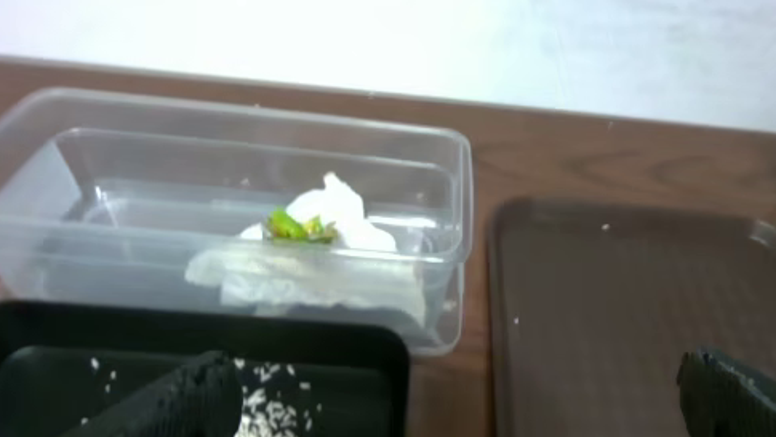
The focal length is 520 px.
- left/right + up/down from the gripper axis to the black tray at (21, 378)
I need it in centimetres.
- 27.6cm left, 17.7cm down.
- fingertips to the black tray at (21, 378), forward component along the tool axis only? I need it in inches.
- 6.7in.
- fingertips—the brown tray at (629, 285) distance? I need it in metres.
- 0.379m.
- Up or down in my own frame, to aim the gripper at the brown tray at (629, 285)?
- Down.
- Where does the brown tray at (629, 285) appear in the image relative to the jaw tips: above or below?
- Above.
